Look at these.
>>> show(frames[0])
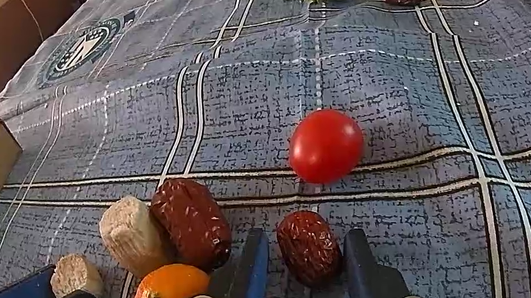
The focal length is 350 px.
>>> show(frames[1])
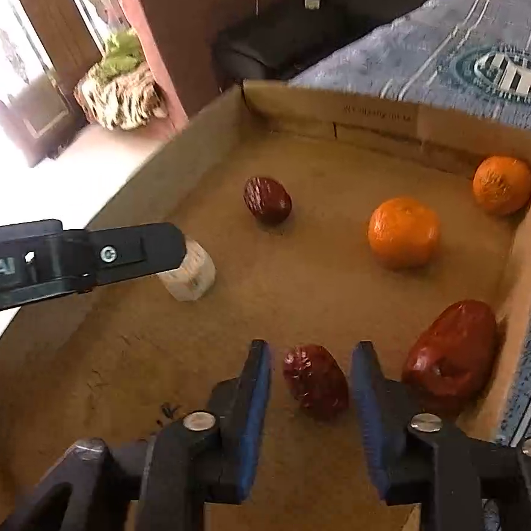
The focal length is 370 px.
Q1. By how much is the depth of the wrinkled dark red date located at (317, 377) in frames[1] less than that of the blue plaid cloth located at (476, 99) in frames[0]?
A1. 1.1 inches.

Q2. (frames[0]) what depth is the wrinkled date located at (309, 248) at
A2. 4.6 inches.

